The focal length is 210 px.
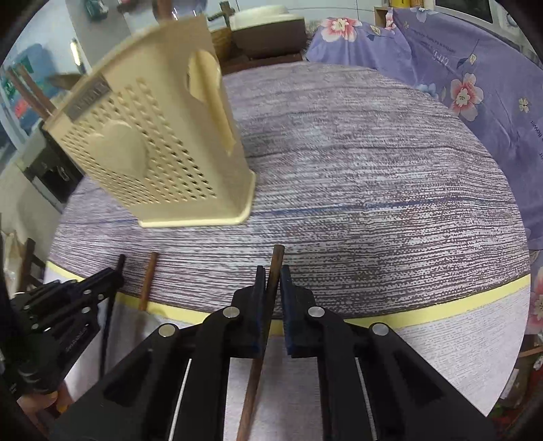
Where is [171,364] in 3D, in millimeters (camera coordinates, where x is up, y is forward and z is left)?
(-48, 51, 33)

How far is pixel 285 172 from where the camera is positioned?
0.650 ft

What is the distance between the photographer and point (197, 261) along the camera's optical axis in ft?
0.54

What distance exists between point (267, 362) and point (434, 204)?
0.590 feet

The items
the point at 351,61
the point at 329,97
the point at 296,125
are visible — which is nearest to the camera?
the point at 296,125

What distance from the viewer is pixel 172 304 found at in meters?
0.15

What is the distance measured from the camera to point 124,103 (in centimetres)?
7.7

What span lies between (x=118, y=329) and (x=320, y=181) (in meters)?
0.24

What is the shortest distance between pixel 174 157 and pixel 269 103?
9.11 inches

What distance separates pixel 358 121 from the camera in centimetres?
22.3

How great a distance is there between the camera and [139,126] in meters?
0.09

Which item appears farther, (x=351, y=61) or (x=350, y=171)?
(x=351, y=61)

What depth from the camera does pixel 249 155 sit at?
8.82 inches

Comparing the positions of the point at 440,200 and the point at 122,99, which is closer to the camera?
the point at 122,99

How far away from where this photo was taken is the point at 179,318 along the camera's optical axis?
0.454ft

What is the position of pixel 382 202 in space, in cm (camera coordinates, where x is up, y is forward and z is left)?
(1.4, 15.7, -9.2)

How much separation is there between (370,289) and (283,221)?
0.09 metres
